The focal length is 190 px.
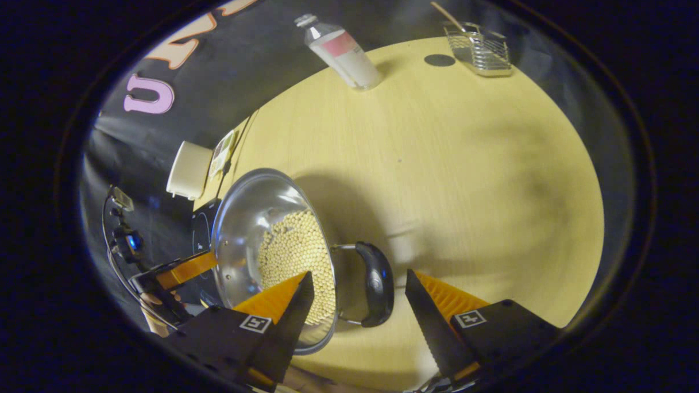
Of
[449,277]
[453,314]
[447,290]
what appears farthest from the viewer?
[449,277]

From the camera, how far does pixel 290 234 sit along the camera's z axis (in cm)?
26.4

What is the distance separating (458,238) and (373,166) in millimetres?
138

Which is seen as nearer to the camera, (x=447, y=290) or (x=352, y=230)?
(x=447, y=290)

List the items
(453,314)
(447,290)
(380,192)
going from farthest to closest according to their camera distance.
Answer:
(380,192), (447,290), (453,314)

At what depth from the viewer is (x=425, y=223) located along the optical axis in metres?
0.179

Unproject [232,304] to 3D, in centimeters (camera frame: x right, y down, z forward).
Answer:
(-21.6, 21.9, 22.5)

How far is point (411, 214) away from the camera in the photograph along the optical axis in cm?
18.9

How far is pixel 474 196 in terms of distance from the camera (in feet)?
0.519

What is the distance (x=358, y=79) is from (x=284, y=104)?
0.239m

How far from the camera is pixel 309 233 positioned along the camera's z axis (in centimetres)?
24.6

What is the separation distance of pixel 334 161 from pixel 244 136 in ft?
1.255

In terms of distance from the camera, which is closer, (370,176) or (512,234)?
(512,234)

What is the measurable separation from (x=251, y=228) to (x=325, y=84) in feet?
1.174

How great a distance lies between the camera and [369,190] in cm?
22.1

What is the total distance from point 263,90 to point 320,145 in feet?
1.115

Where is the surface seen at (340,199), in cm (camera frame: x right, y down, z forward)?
(-1.2, 0.5, 23.8)

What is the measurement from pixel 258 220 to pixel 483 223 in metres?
0.320

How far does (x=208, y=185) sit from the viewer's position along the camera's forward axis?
557 millimetres

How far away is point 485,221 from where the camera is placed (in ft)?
0.481

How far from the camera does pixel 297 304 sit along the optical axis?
9.7 cm

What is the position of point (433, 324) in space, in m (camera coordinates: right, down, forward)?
(0.046, 0.081, 0.071)
